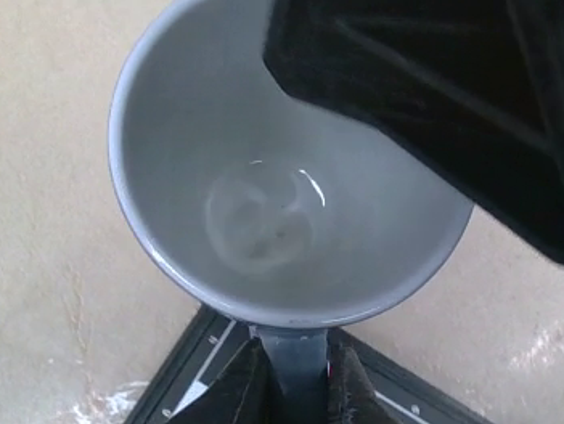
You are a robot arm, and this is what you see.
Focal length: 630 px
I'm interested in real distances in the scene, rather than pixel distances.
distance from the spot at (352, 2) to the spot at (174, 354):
20.8 centimeters
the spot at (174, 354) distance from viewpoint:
26.9 centimeters
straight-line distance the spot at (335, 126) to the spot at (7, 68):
21.9 centimeters
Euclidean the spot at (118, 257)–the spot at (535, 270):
20.4 centimeters
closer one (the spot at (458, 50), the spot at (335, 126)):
the spot at (458, 50)
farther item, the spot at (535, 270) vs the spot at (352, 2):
the spot at (535, 270)
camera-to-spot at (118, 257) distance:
29.7 centimeters
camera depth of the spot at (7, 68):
31.4 centimeters
